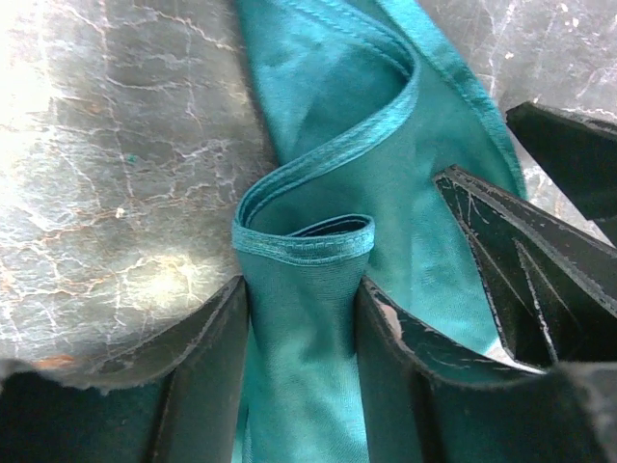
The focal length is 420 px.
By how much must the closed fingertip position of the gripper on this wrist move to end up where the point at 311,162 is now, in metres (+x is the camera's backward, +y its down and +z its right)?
(0.018, -0.041, 0.004)

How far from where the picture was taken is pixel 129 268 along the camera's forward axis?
0.472 ft

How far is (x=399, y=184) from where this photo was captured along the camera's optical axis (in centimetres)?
14.9

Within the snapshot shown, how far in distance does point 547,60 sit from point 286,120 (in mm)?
120

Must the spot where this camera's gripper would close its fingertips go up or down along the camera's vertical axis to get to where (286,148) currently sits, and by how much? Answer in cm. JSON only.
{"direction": "up", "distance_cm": 4.7}

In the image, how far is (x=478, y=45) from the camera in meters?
0.16

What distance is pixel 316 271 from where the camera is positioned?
12.5 centimetres

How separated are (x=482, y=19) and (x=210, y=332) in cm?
14.5

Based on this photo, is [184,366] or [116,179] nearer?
[184,366]

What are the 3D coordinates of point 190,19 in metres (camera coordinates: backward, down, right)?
(-0.114, -0.059, -0.033)

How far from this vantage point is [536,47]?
0.555ft

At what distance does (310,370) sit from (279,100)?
90mm

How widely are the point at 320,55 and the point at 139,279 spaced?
0.10 meters

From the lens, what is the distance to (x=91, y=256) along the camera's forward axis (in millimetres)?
136

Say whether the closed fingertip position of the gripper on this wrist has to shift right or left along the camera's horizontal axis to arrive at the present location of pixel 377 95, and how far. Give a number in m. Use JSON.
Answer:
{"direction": "right", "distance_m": 0.027}

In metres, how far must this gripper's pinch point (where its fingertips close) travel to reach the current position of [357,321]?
0.03

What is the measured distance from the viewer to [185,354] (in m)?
0.08

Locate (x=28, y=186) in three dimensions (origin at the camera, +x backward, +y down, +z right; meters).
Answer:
(-0.118, -0.013, -0.081)

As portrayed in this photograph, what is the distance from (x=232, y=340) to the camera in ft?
0.35

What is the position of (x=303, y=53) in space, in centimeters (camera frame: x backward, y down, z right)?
(-13.0, -5.6, -0.2)

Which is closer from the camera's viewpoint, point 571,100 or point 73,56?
point 73,56

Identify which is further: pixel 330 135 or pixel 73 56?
pixel 330 135

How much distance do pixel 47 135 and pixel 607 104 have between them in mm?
242

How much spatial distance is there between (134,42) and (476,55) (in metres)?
0.12

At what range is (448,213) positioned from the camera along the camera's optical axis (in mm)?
177

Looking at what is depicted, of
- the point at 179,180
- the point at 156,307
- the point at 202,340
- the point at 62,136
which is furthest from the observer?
the point at 156,307

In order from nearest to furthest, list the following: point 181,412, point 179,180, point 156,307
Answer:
point 181,412 < point 179,180 < point 156,307
